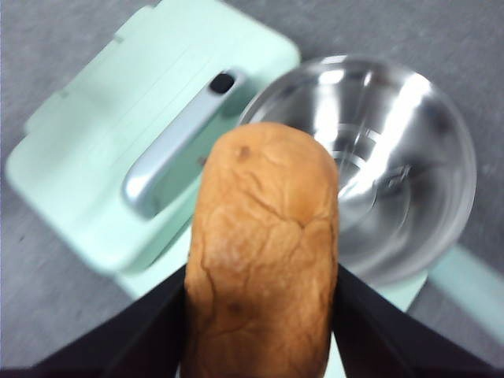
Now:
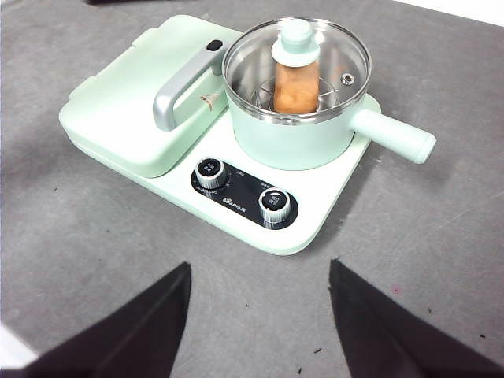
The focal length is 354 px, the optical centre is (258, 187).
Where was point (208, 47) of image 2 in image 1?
[212, 86]
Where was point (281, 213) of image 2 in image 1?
out of view
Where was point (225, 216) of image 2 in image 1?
hidden
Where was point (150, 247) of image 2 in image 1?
hidden
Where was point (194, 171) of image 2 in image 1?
hidden
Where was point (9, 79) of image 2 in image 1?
out of view
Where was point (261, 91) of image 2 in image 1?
hidden
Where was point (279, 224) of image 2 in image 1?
out of view
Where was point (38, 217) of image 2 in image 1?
[1, 278]
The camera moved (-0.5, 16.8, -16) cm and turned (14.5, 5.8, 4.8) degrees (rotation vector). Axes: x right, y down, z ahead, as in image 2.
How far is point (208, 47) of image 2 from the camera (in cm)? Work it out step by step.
Match in image 1: (212, 86)
Lens distortion: small
Without the rotation = (212, 86) rotated by (-14.5, -5.8, -4.8) degrees = (173, 183)
Parallax in y = 183 − 47 = 136 px
Pixels from centre = 183 − 187 = -4 px
Depth = (focal length × move down − pixels from centre × move ahead) ÷ parallax = (354 × 16.8 − (-4) × (-16)) ÷ 136 = (5947.2 − 64) ÷ 136 = 5883.2 ÷ 136 = 43.3 cm
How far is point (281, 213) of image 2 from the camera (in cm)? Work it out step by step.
Match in image 1: out of view, so can't triangulate
Depth by eye ≈ 36.9 cm
